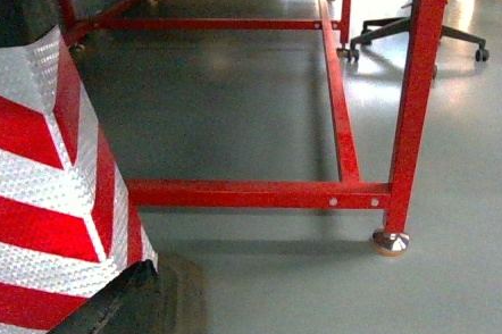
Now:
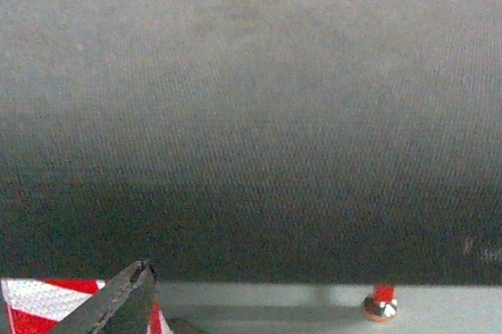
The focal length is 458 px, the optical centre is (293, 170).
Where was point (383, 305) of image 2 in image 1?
[393, 237]
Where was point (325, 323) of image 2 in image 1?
[330, 256]
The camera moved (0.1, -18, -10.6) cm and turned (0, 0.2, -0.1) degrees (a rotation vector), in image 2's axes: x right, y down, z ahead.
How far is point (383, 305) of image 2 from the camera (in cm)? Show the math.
Same point in image 1: (393, 237)
Lens distortion: small
Without the rotation = (393, 237) rotated by (0, -0.2, 0.1) degrees = (391, 237)
Disparity in y = 237 - 305 = -68 px
Pixels from centre = 237 - 170 = 67 px
Depth = (focal length * move down - pixels from centre * move ahead) / disparity = (458 * (-18) - 67 * (-10.6)) / (-68) = (-8244 - (-710.2)) / (-68) = -7533.8 / (-68) = 110.8 cm
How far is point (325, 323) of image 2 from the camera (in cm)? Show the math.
Same point in image 1: (330, 256)
Lens distortion: small
Without the rotation = (330, 256) rotated by (0, -0.2, 0.1) degrees = (328, 256)
Disparity in y = 256 - 323 = -67 px
Pixels from centre = 256 - 170 = 86 px
Depth = (focal length * move down - pixels from centre * move ahead) / disparity = (458 * (-18) - 86 * (-10.6)) / (-67) = (-8244 - (-911.6)) / (-67) = -7332.4 / (-67) = 109.4 cm
